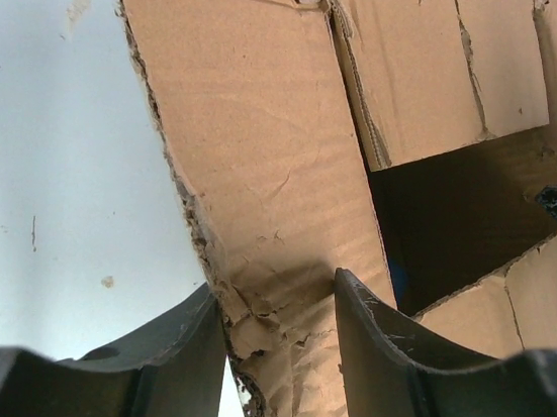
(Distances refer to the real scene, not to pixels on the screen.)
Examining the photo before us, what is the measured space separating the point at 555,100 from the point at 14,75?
0.351 metres

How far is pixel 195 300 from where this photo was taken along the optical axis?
111 millimetres

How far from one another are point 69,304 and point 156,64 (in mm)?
208

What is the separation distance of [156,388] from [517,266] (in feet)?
0.790

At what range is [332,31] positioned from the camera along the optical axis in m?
0.169

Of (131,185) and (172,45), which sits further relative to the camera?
(131,185)

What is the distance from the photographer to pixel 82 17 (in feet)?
0.927

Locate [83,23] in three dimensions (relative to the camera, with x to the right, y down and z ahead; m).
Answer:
(-0.138, -0.130, 0.283)

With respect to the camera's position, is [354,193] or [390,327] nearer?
[390,327]

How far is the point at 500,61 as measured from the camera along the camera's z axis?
0.221m

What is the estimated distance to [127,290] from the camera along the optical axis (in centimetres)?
28.6

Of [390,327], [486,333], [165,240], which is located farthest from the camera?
[165,240]

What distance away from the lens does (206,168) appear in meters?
0.132

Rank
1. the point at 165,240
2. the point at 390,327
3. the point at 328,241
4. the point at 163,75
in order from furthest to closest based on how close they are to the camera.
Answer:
the point at 165,240, the point at 328,241, the point at 163,75, the point at 390,327

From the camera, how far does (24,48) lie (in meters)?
0.266

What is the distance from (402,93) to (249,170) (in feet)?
0.291

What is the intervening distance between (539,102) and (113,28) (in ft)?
0.957

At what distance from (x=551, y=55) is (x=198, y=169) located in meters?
0.245

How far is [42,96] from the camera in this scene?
268 mm

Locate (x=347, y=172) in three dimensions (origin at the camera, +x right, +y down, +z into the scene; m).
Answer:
(0.028, -0.015, 0.166)

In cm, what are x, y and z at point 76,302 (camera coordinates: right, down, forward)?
(-14.1, 6.6, 27.0)

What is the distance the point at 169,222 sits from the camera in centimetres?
30.1

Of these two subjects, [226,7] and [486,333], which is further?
[486,333]
